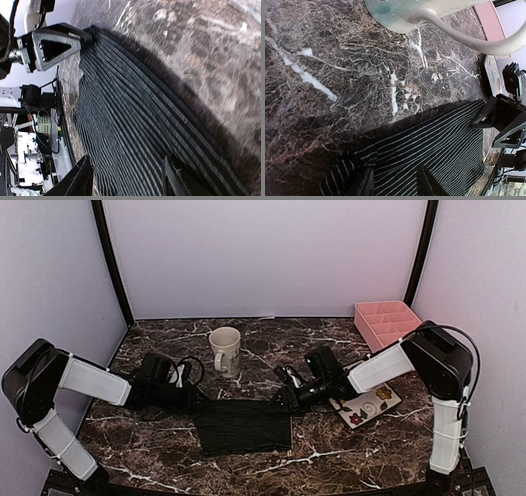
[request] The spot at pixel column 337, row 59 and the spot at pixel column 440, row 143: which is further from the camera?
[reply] The spot at pixel column 440, row 143.
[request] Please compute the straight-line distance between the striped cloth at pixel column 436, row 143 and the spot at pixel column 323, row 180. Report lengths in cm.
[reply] 12 centimeters.
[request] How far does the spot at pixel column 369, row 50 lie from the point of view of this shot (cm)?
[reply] 12 centimeters.
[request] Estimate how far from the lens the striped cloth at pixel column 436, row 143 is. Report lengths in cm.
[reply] 15 centimeters.
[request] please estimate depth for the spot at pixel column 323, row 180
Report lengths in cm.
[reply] 8 centimeters.
